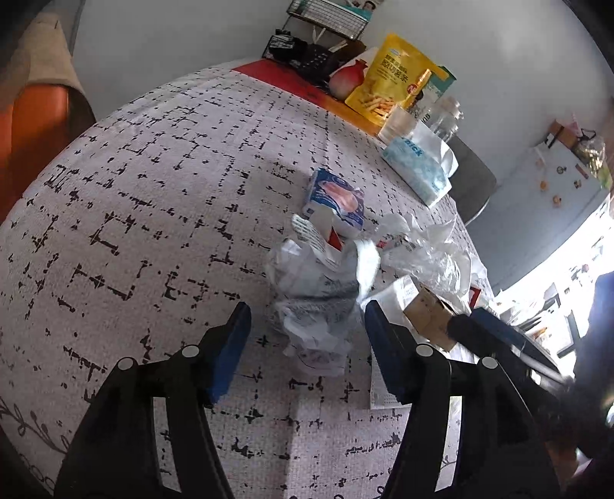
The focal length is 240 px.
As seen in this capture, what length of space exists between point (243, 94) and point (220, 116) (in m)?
0.112

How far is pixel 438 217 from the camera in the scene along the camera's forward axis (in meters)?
0.407

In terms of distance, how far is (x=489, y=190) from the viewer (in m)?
0.712

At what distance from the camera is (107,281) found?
97 mm

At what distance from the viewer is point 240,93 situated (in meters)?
0.317

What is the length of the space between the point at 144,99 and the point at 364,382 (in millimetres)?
374

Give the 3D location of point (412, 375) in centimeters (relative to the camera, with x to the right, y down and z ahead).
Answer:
(3.5, 4.3, 6.4)

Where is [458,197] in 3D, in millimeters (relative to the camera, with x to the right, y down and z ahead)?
(610, -194, 796)

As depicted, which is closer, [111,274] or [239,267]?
[111,274]

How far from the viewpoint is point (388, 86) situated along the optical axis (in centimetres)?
53.3

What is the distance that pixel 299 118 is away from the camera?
349mm

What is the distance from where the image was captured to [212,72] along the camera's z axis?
0.334m

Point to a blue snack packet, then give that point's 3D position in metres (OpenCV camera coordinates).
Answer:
[337,196], at (0.029, -0.045, 0.211)

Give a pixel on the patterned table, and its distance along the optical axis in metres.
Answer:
(153,192), 0.145 metres

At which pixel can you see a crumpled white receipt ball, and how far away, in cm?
(314, 299), 11.2 cm

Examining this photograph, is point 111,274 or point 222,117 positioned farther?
point 222,117

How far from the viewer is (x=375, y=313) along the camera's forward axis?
0.104 m

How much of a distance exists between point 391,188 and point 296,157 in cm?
17.4

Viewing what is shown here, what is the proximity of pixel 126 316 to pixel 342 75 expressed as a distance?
2.438ft

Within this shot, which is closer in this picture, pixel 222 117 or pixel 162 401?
pixel 162 401
